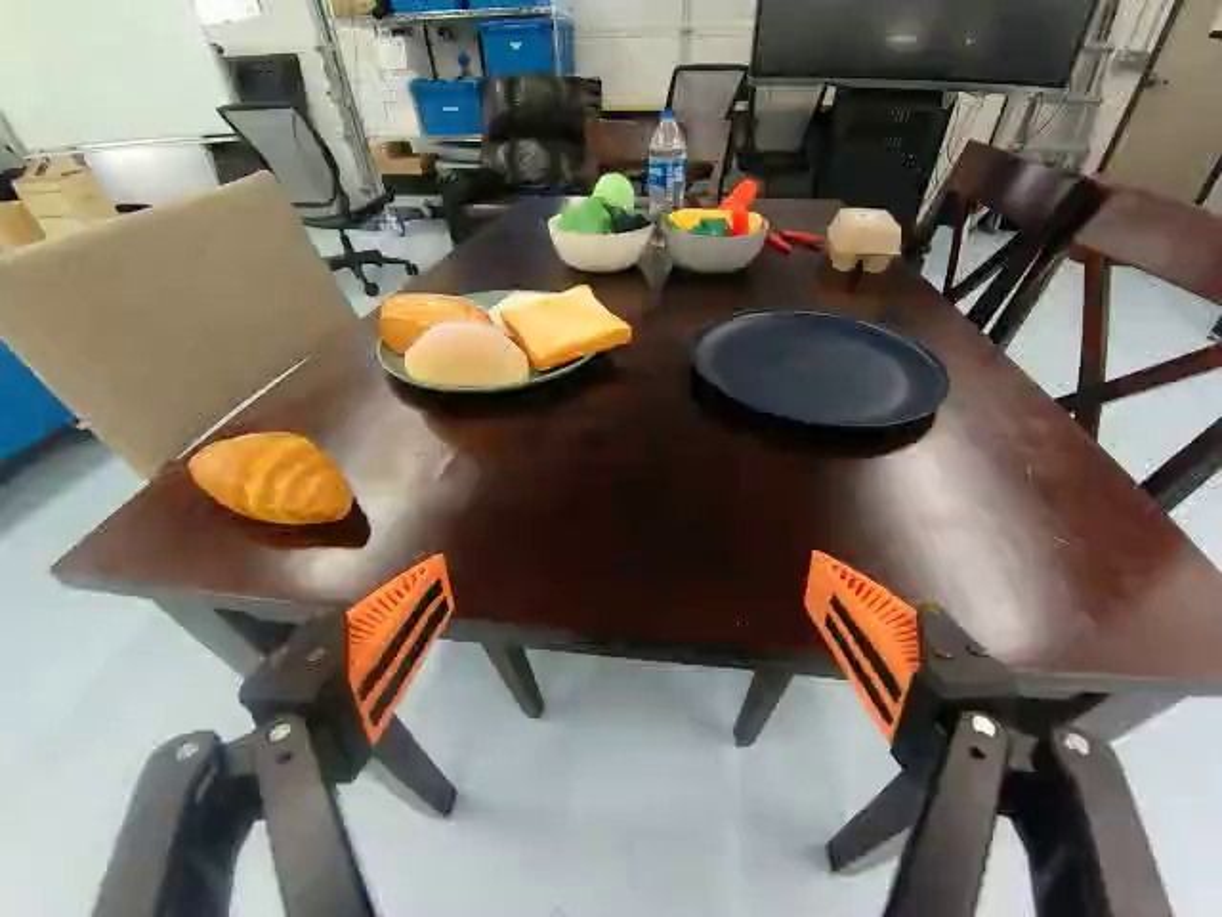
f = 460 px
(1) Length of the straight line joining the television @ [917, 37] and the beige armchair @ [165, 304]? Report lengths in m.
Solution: 3.592 m.
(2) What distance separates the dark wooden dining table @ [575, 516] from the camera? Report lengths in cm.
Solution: 33.3 cm.
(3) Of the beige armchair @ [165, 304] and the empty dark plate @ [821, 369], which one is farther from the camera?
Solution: The beige armchair.
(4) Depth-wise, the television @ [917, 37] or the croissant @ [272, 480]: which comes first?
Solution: The croissant.
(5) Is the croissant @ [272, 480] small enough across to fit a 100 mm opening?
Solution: Yes.
